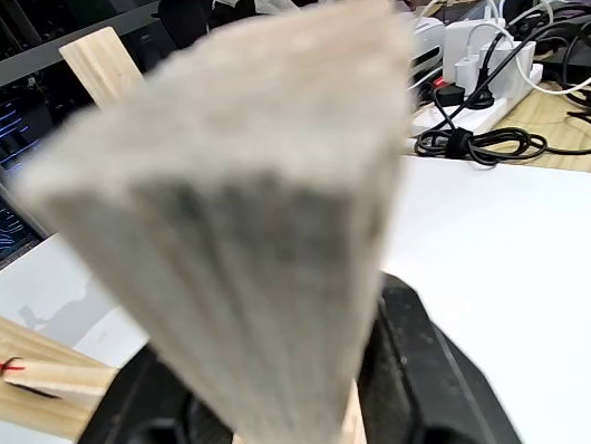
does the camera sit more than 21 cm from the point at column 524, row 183 Yes.
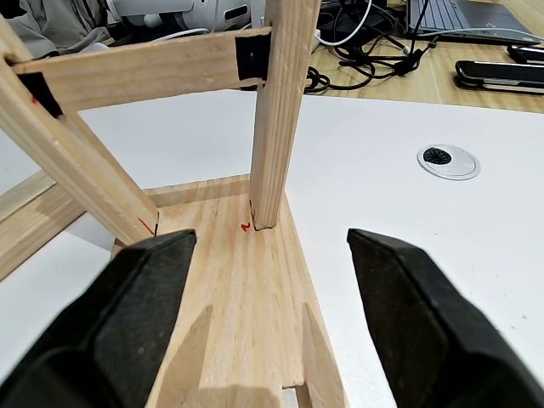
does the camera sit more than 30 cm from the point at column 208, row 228 No.
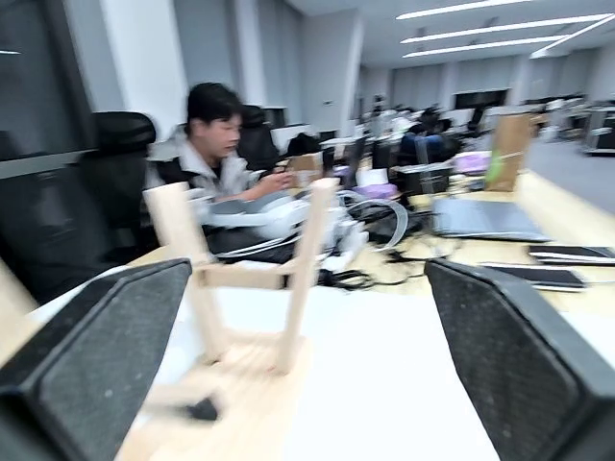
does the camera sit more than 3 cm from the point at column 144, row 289 Yes.
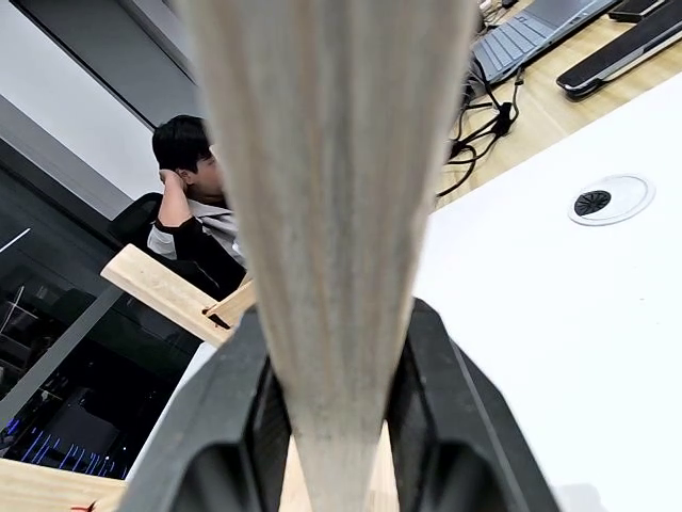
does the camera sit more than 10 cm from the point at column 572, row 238 Yes.
